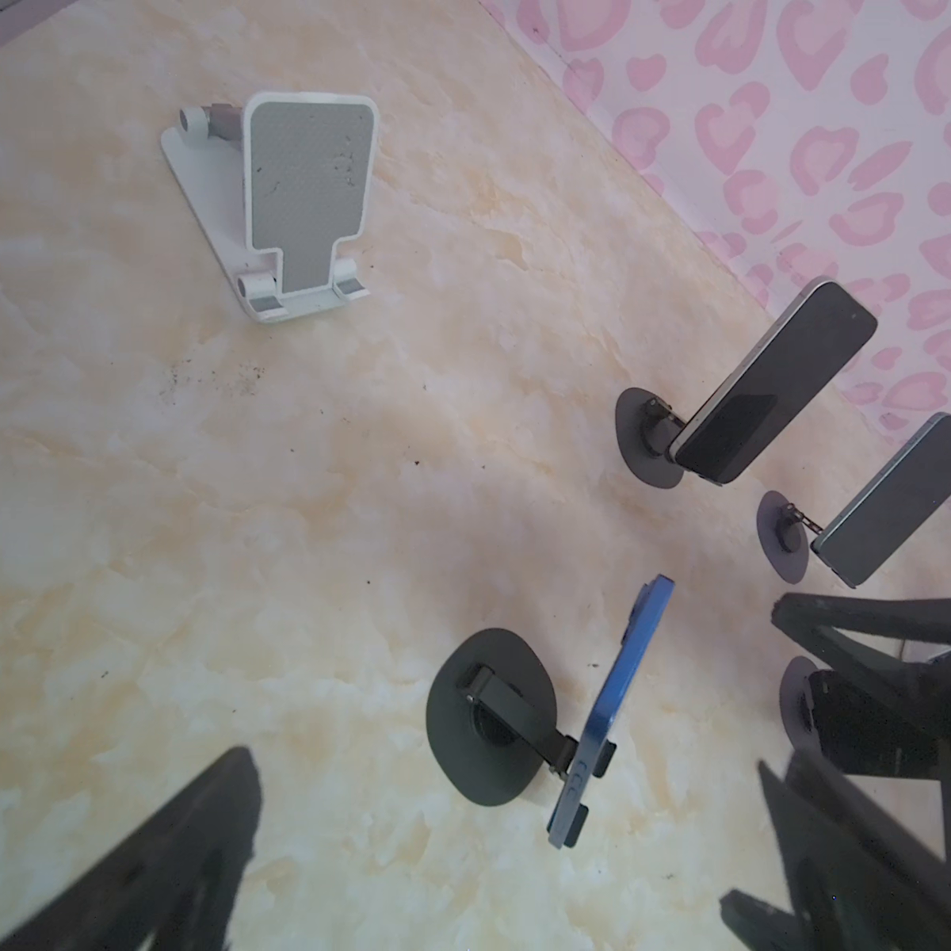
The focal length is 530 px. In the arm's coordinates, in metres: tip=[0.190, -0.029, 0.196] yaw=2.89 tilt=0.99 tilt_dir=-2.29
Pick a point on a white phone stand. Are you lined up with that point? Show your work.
White phone stand: pixel (273, 166)
Spot straight below the gripper: (267, 734)
Error right in the image ≈ -0.048 m
Error up in the image ≈ 0.218 m
Image right, in the arm's axes = (cos(yaw), sin(yaw)) = (cos(2.89), sin(2.89)) = (-0.969, 0.249)
Image up, in the arm's axes = (-sin(yaw), cos(yaw)) = (-0.249, -0.969)
Move = error right * image right + error up * image up = -0.048 * (-0.969, 0.249) + 0.218 * (-0.249, -0.969) = (-0.008, -0.223) m
Target = tip + move = (0.190, -0.029) + (-0.008, -0.223) = (0.182, -0.252) m
Distance to move = sqrt((-0.008)^2 + (-0.223)^2) = 0.223 m
Lined up (within 0.02 m)? 0.223 >= 0.02, so no
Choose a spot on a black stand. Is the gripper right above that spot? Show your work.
Black stand: pixel (648, 424)
Spot straight below the gripper: (267, 734)
Error right in the image ≈ 0.265 m
Error up in the image ≈ 0.215 m
Image right, in the arm's axes = (cos(yaw), sin(yaw)) = (cos(2.89), sin(2.89)) = (-0.969, 0.249)
Image up, in the arm's axes = (-sin(yaw), cos(yaw)) = (-0.249, -0.969)
Move = error right * image right + error up * image up = 0.265 * (-0.969, 0.249) + 0.215 * (-0.249, -0.969) = (-0.310, -0.142) m
Target = tip + move = (0.190, -0.029) + (-0.310, -0.142) = (-0.120, -0.171) m
Distance to move = sqrt((-0.310)^2 + (-0.142)^2) = 0.341 m
Lined up (within 0.02 m)? 0.341 >= 0.02, so no
